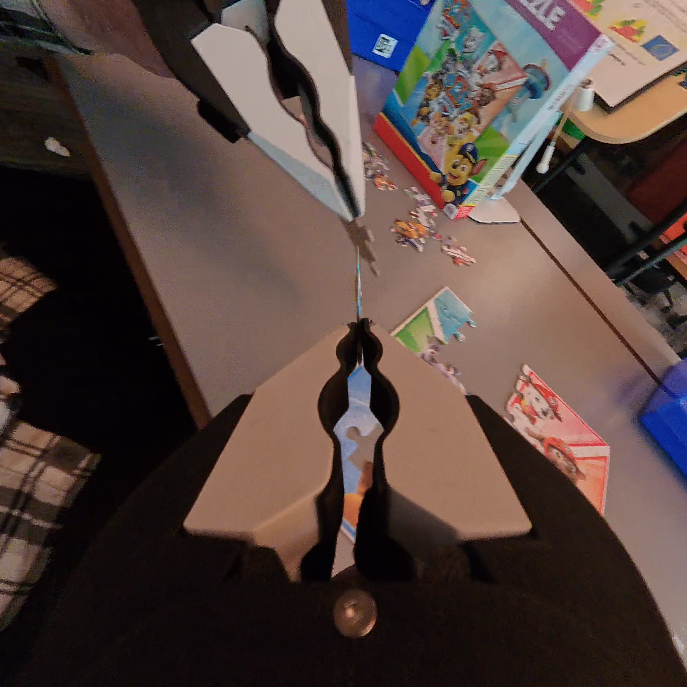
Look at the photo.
So how far away from us is the puzzle box seen at (488, 82) in this picture?
(A) 77.1cm
(B) 40.4cm
(C) 280.3cm
(D) 147.0cm
B

Measure the straight-line distance from the surface at (535, 293) to the puzzle box seen at (488, 82).
(A) 35.6cm
(B) 51.0cm
(C) 24.9cm
(D) 73.1cm
C

Determine whether the surface at (535, 293) is located at a distance greater than 60cm from the camera.
(A) No
(B) Yes
A

From this vantage point, how far off is the surface at (273, 41)?
(A) 17.9cm
(B) 9.3cm
A

Checking: how far is the surface at (127, 27) from my camera right now?
(A) 5.8cm
(B) 3.1cm
(C) 20.7cm
(D) 11.0cm
C

In this picture, how far from the camera is the surface at (523, 190)?
(A) 135.1cm
(B) 37.8cm
(C) 71.4cm
C

Need the farther of the surface at (583, 383) and the surface at (112, 129) from the camera.
(A) the surface at (112, 129)
(B) the surface at (583, 383)
B

Under 20cm from the camera, the surface at (65, 286)?
(A) Yes
(B) No
B

